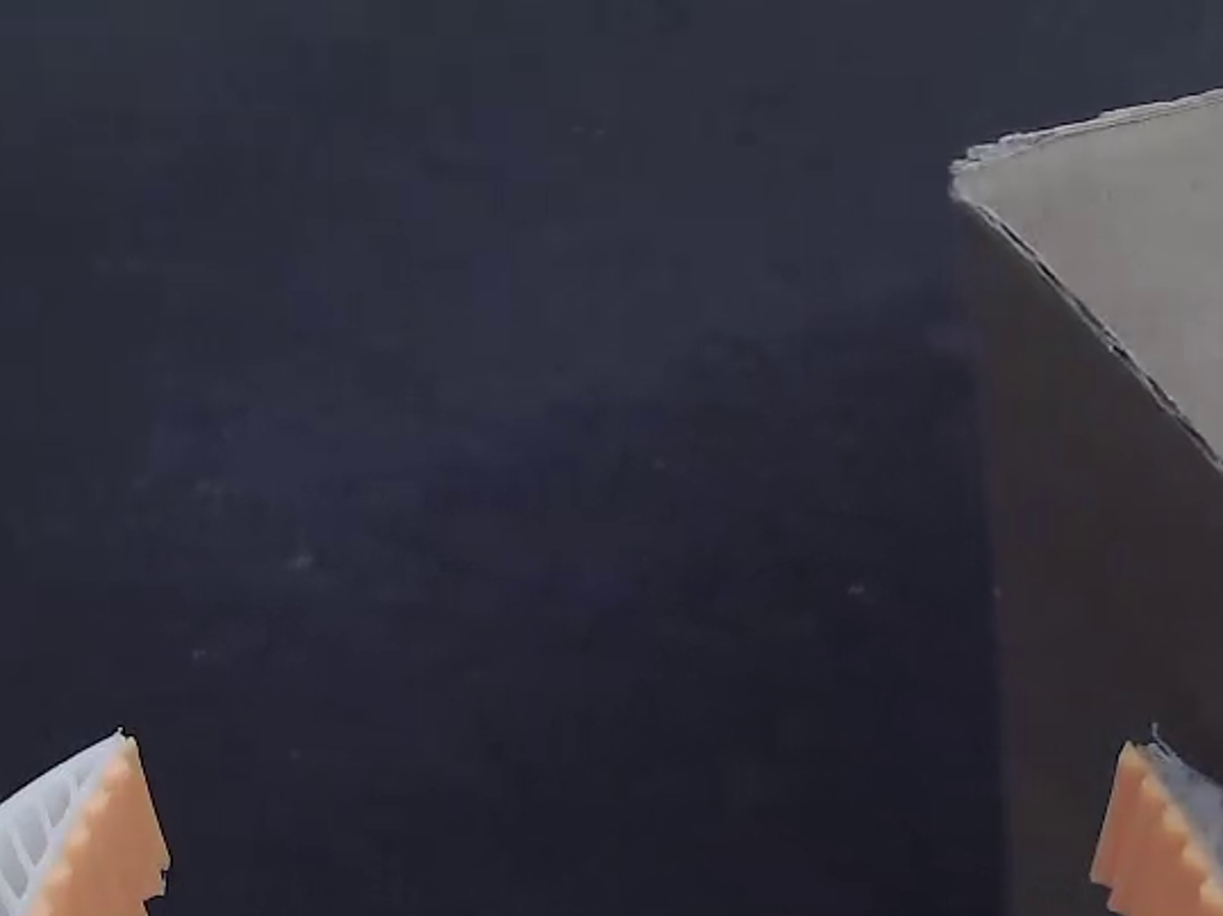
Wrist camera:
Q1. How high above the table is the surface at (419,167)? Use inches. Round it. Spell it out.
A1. Zero inches

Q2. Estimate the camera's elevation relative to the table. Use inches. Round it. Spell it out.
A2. Eleven inches

